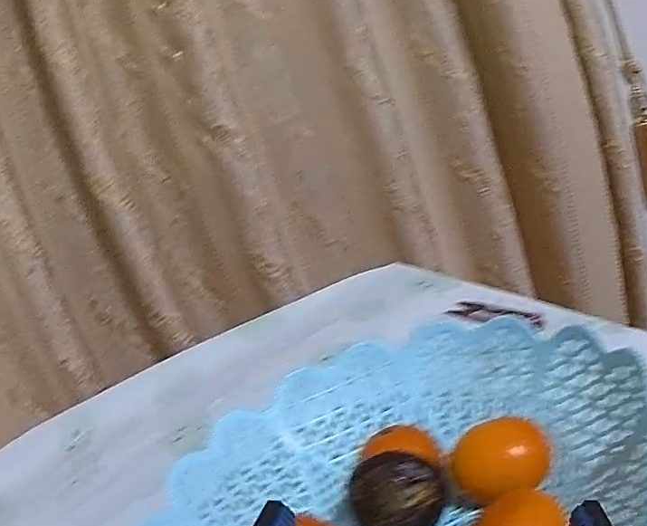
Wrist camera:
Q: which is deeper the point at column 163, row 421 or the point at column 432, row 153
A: The point at column 432, row 153.
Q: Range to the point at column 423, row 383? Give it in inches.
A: ~11.1in.
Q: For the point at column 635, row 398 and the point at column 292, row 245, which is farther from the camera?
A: The point at column 292, row 245.
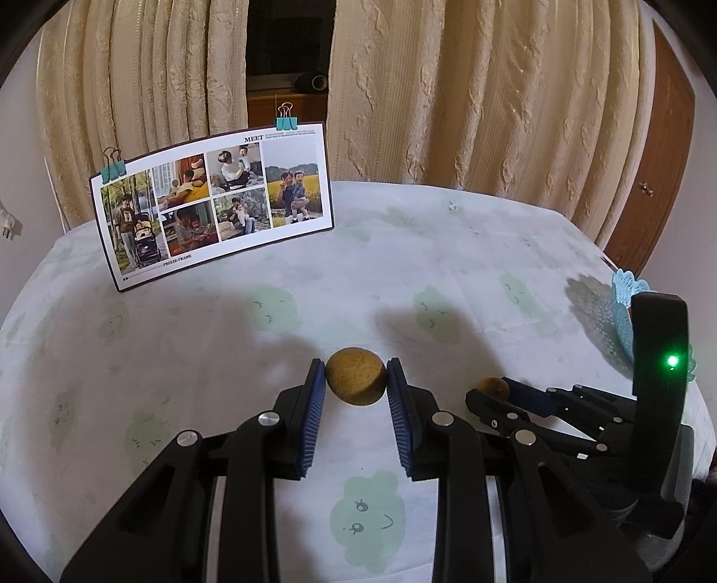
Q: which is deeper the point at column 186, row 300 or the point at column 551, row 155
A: The point at column 551, row 155.
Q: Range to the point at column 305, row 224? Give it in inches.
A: ~13.1in.
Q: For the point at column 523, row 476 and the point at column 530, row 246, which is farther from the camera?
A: The point at column 530, row 246.
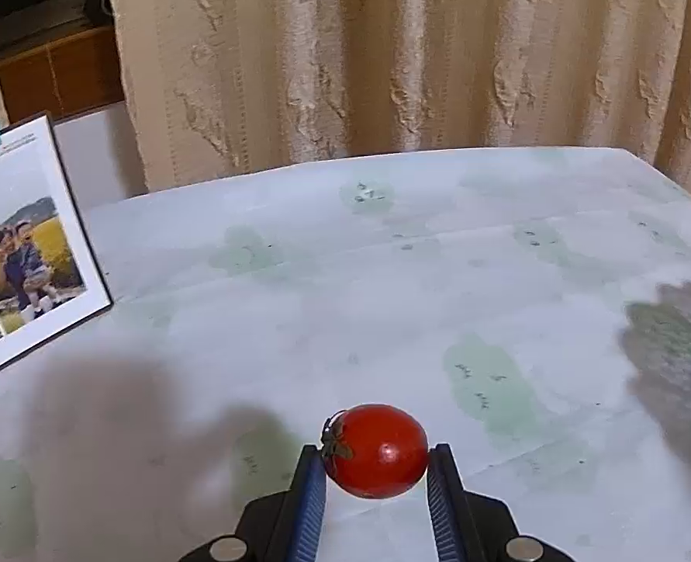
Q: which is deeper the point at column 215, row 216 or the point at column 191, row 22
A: The point at column 191, row 22.
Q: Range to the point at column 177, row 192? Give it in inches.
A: ~14.6in.
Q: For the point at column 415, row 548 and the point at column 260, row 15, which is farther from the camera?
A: The point at column 260, row 15.
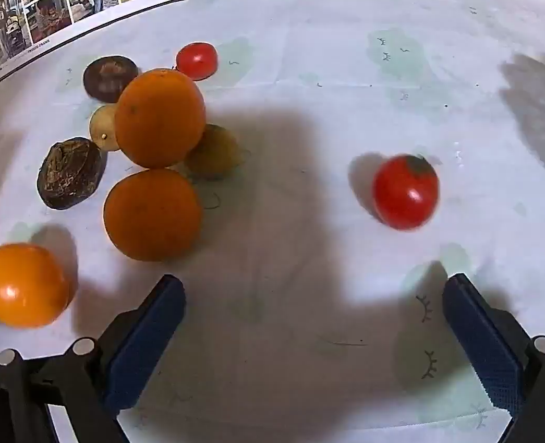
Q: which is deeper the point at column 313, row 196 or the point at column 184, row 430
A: The point at column 313, row 196.
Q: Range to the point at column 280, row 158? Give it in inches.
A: ~5.8in.
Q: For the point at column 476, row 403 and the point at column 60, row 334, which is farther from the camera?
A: The point at column 60, row 334.
